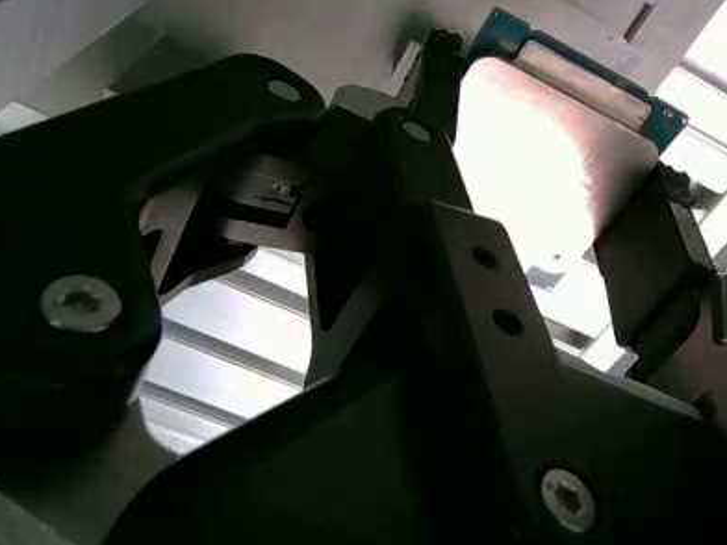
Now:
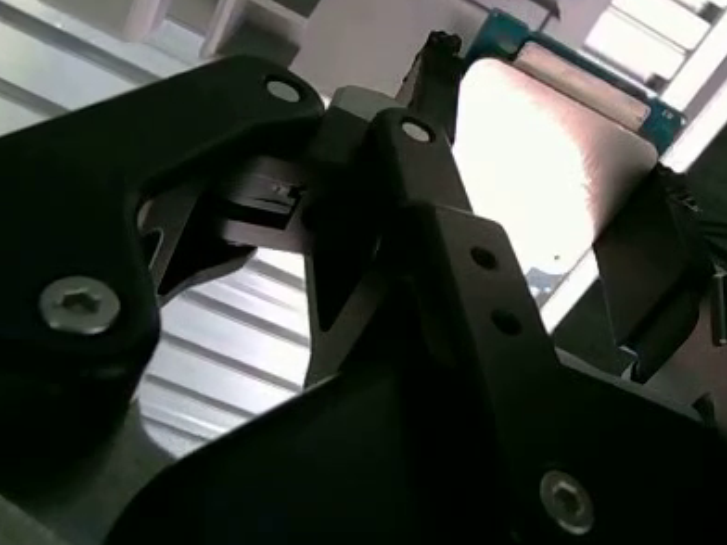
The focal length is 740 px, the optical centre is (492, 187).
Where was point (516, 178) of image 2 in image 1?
moved
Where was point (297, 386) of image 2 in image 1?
hidden
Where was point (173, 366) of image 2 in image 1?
hidden
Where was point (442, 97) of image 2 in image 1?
on the gripper
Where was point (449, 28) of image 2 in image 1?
hidden
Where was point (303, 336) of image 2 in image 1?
hidden
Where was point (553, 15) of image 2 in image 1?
hidden
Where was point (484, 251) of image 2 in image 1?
on the gripper
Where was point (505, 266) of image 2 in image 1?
on the gripper
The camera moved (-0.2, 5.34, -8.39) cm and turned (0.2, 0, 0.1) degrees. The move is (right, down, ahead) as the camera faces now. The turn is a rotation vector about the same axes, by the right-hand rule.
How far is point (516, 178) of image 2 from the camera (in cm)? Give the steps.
In image 1: it moved, so can't triangulate
Estimated depth: about 14.7 cm
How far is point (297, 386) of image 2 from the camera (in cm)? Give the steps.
In image 1: hidden, so can't triangulate
Estimated depth: about 45.7 cm
